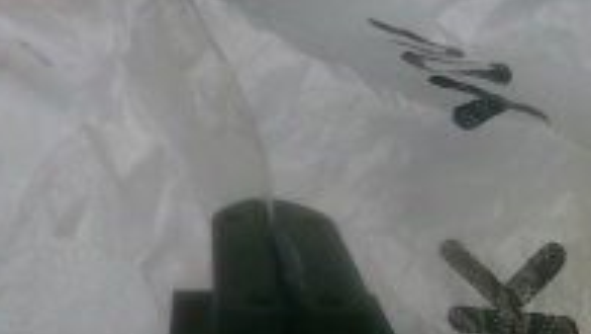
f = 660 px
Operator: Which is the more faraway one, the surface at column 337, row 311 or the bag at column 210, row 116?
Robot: The bag at column 210, row 116.
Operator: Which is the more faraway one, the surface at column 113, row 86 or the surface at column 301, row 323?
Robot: The surface at column 113, row 86.
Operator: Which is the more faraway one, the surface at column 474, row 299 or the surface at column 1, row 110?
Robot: The surface at column 1, row 110.
